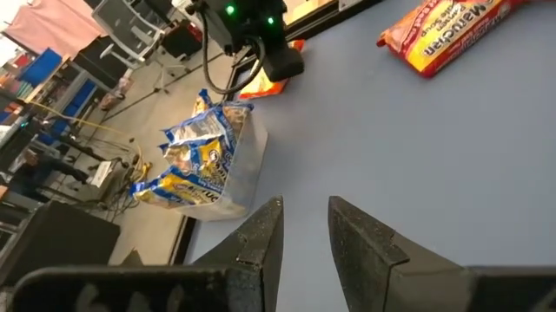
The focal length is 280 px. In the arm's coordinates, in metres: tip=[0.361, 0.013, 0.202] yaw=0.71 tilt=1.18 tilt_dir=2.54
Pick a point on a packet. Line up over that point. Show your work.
Packet: at (439, 29)
Spot straight below the gripper: below the picture
Offset right in the picture: about 0.132 m
Offset up in the picture: about 0.299 m
Picture right, in the arm's axes = (cos(yaw), sin(yaw)) = (cos(0.71), sin(0.71)) = (0.758, 0.652)
Picture up, in the arm's axes = (-sin(yaw), cos(yaw)) = (-0.652, 0.758)
Move = offset right * picture right + offset up * picture up = 0.132 * (0.758, 0.652) + 0.299 * (-0.652, 0.758) = (-0.095, 0.313) m
Goal = tip + move = (0.361, 0.013) + (-0.095, 0.313) = (0.266, 0.326) m
Length of the move = sqrt((-0.095)^2 + 0.313^2) = 0.327 m
Lined up to begin with (within 0.02 m)? 0.327 >= 0.02, so no
